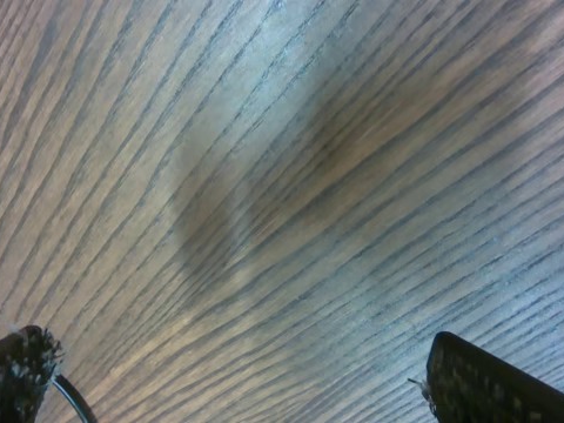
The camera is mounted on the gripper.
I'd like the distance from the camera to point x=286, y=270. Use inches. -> 6.3
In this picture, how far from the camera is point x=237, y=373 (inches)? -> 7.1
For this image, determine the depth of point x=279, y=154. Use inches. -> 5.7
